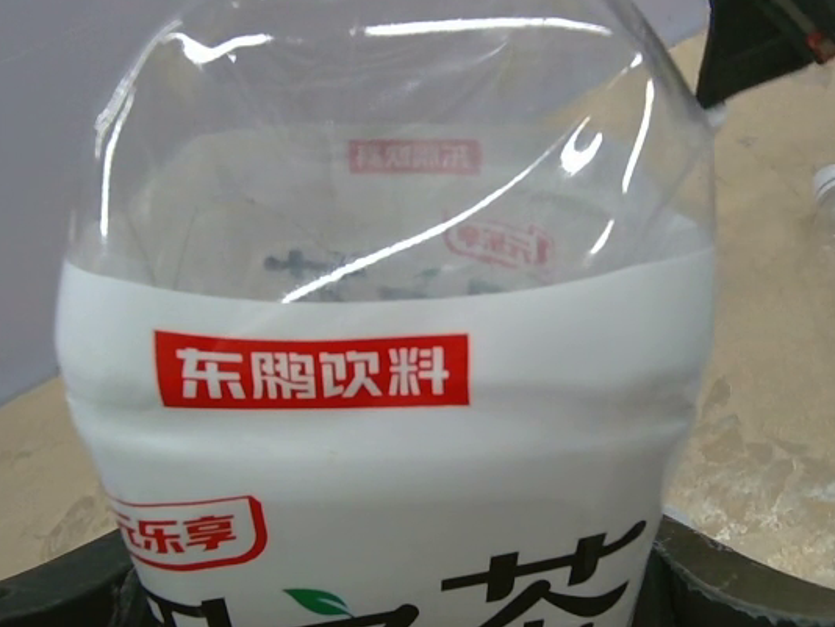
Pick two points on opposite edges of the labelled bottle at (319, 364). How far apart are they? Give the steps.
Actual size ≈ 6.2 cm
Edge pixels: (60, 364), (705, 364)
Size in pixels = 705 - 60 = 645 px
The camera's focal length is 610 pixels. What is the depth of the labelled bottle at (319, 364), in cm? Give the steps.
Distance from the camera = focal length · actual size / size in pixels = 610 · 6.2 / 645 = 5.9 cm
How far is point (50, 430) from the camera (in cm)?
55.1
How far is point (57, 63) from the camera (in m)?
0.459
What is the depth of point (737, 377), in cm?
41.8
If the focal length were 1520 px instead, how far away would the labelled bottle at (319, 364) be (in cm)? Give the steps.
Distance from the camera = focal length · actual size / size in pixels = 1520 · 6.2 / 645 = 14.6 cm
